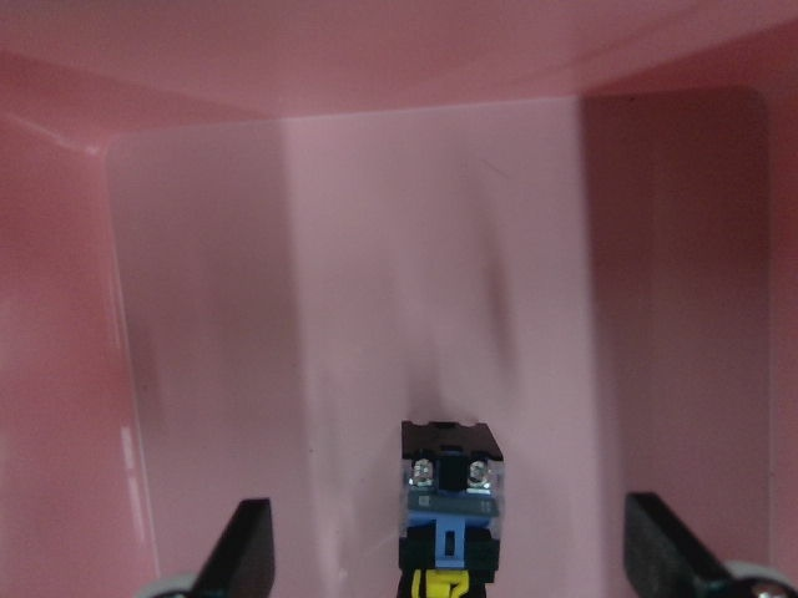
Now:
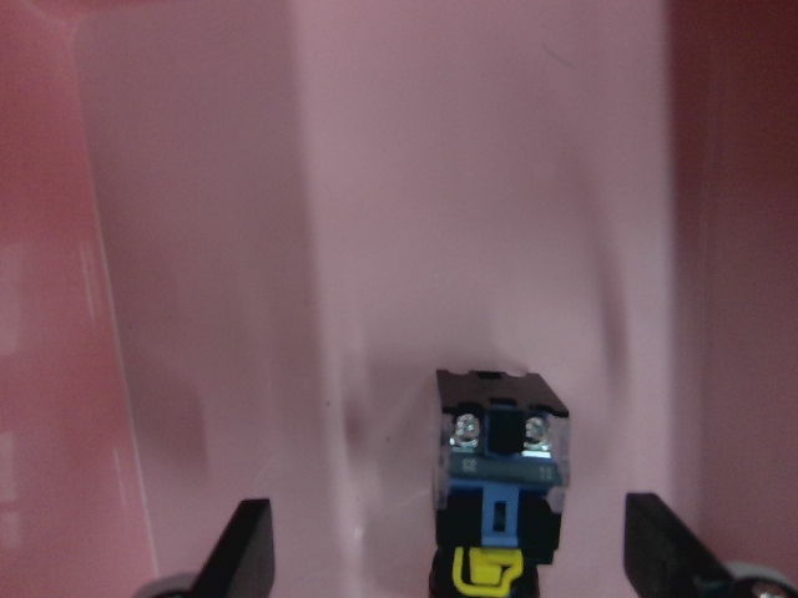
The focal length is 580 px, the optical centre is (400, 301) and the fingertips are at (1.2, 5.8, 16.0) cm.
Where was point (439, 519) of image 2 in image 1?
[401, 547]
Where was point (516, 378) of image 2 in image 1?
[467, 427]
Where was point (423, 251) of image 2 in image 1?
[390, 323]
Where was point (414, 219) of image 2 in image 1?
[382, 298]
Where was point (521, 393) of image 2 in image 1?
[467, 441]
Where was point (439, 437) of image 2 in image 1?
[402, 478]
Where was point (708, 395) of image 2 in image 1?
[628, 439]
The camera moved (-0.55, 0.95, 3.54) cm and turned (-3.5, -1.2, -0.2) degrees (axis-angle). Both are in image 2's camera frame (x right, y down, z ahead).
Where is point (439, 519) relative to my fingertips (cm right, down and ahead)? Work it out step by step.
Match in image 1: (401, 547)
Lens distortion: small
With the camera's turn undone = (401, 547) rotated by (3.5, 1.2, 0.2) degrees = (412, 506)
Parallax in x = 412 - 439 = -27 px
Pixels from centre = 412 - 400 = 12 px
Depth = (focal length * move right - pixels from centre * move ahead) / parallax = (580 * (-0.55) - 12 * 3.54) / (-27) = (-319 - 42.48) / (-27) = -361.48 / (-27) = 13.4 cm
Right of the camera = (x - centre x) * depth / focal length = (439 - 400) * 13.4 / 580 = 0.9 cm
Down from the camera = (y - centre y) * depth / focal length = (519 - 301) * 13.4 / 580 = 5.0 cm
From the fingertips = (right, down, depth) - fingertips = (0.9, 5.0, 13.4) - (1.2, 5.8, 16.0) = (-0.3, -0.8, -2.6) cm
If I closed now, would that point be between the fingertips? maybe
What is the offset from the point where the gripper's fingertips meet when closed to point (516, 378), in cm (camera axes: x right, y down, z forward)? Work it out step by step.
Match in image 1: (467, 427)
Lens distortion: small
With the camera's turn undone = (467, 427) rotated by (3.5, 1.2, 0.2) degrees = (478, 391)
Parallax in x = 478 - 516 = -38 px
Pixels from centre = 478 - 400 = 78 px
Depth = (focal length * move right - pixels from centre * move ahead) / parallax = (580 * (-0.55) - 78 * 3.54) / (-38) = (-319 - 276.12) / (-38) = -595.12 / (-38) = 15.7 cm
Right of the camera = (x - centre x) * depth / focal length = (516 - 400) * 15.7 / 580 = 3.1 cm
Down from the camera = (y - centre y) * depth / focal length = (378 - 301) * 15.7 / 580 = 2.1 cm
From the fingertips = (right, down, depth) - fingertips = (3.1, 2.1, 15.7) - (1.2, 5.8, 16.0) = (1.9, -3.7, -0.3) cm
If I closed now, would that point be between the fingertips? no
